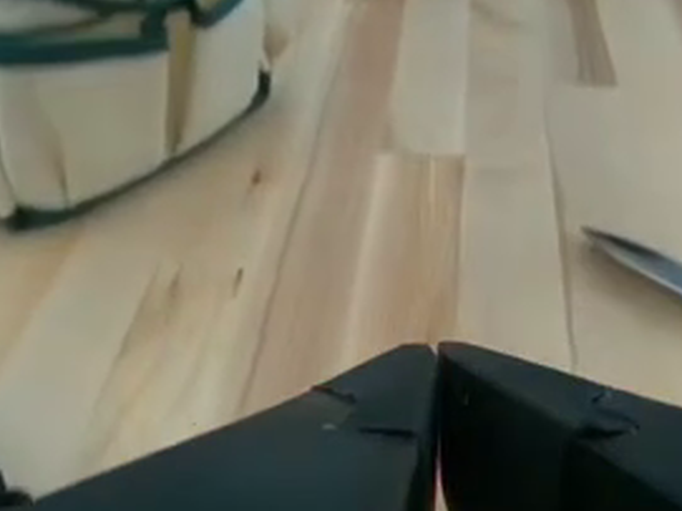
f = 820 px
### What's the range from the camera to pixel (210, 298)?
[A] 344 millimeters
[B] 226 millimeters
A

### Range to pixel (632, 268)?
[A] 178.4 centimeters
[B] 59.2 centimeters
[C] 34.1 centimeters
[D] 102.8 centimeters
C

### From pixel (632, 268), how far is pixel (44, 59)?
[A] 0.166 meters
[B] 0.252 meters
B

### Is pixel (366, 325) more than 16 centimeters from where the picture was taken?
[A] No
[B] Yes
B

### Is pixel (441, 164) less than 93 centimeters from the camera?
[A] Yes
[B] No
A

